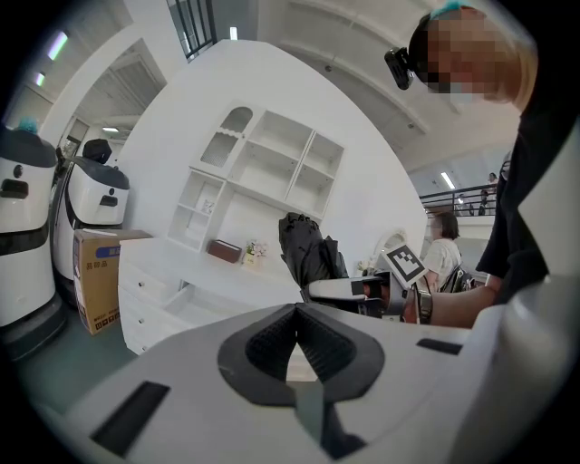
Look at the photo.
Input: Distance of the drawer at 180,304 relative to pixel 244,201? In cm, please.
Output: 84.4 cm
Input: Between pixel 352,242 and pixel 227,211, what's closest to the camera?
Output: pixel 227,211
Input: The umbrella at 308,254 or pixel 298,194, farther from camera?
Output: pixel 298,194
